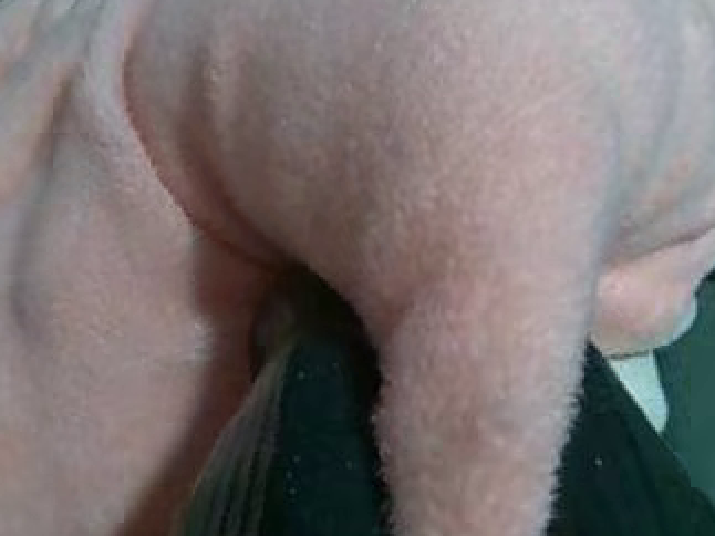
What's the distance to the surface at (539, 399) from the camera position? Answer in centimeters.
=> Close to 6.1 centimeters.
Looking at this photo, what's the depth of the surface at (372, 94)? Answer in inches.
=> It's about 2.8 inches away.
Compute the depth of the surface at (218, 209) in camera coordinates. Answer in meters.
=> Roughly 0.098 meters from the viewpoint.
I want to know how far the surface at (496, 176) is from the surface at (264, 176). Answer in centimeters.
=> Best guess: 2.8 centimeters.
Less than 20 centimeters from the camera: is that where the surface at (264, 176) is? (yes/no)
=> Yes
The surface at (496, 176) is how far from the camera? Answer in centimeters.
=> The surface at (496, 176) sits about 6.5 centimeters away.
